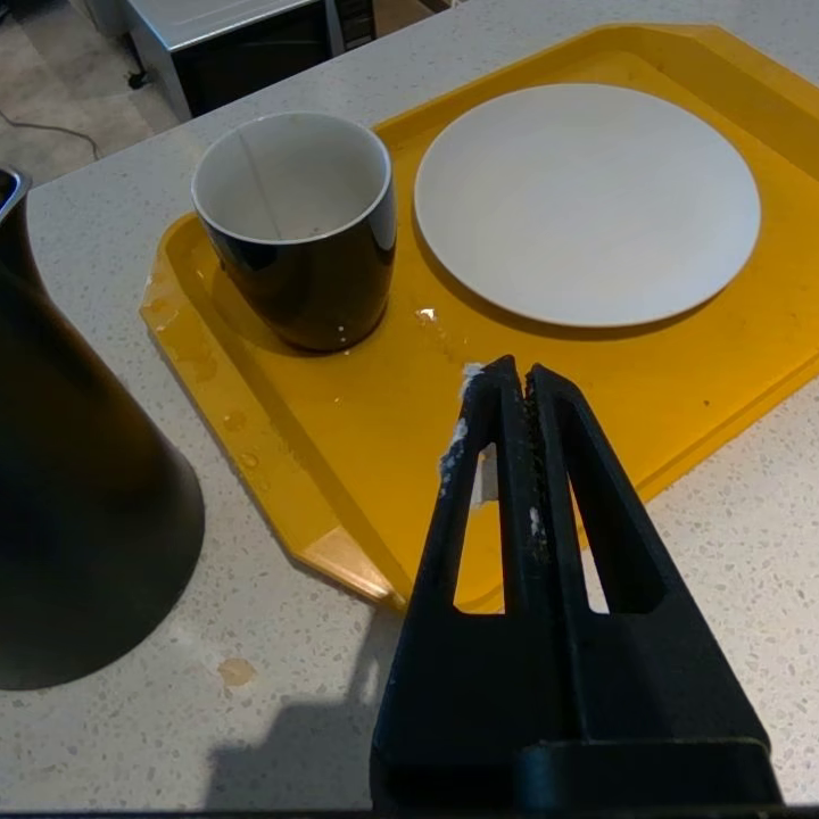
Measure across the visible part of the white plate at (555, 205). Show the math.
Physical size ~ 20.7 cm
Edges: (413, 205), (761, 205)
Size in the image = 761 - 413 = 348 px
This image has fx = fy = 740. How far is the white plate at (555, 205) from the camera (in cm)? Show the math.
Depth = focal length * physical size / size in the image = 740 * 20.7 / 348 = 44.0 cm
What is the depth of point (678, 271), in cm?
42.1
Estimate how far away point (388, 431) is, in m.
0.378
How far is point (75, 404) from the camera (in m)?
0.252
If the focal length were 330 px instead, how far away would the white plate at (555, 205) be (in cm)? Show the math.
Depth = focal length * physical size / size in the image = 330 * 20.7 / 348 = 19.6 cm
